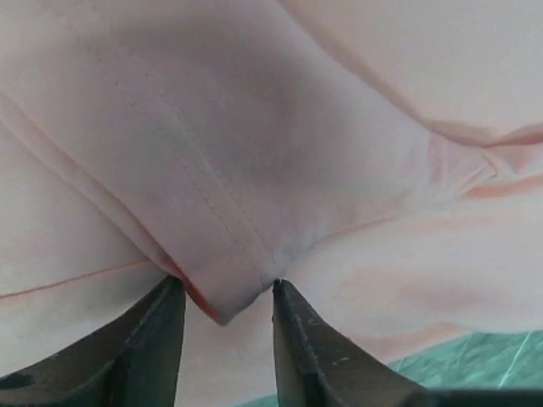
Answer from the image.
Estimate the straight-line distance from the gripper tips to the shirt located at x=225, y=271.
0.3 in.
